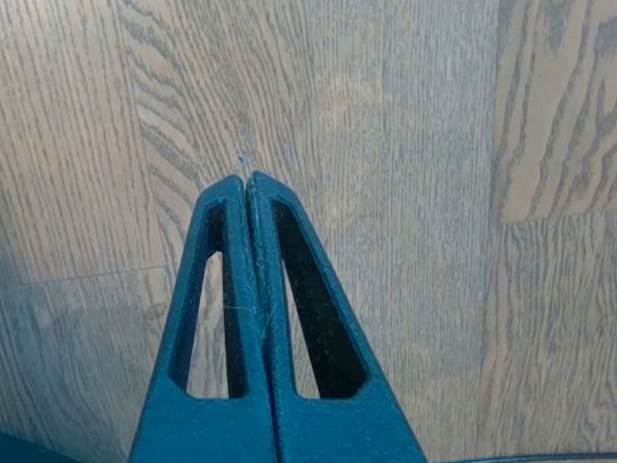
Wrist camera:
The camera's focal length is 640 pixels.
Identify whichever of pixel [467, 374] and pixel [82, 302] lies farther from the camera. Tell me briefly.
Probably pixel [467, 374].

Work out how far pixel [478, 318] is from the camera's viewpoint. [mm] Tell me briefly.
Somewhere near 553 millimeters.

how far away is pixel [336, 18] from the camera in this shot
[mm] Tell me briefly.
Approximately 434 millimeters.

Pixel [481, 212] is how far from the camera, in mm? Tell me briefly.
512 millimeters from the camera.

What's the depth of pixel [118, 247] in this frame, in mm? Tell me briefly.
It's 482 millimeters away.

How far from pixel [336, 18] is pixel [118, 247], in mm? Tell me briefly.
Roughly 231 millimeters.

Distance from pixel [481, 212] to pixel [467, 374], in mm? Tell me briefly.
150 millimeters or so.

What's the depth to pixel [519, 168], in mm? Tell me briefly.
The camera is 501 millimeters from pixel [519, 168].

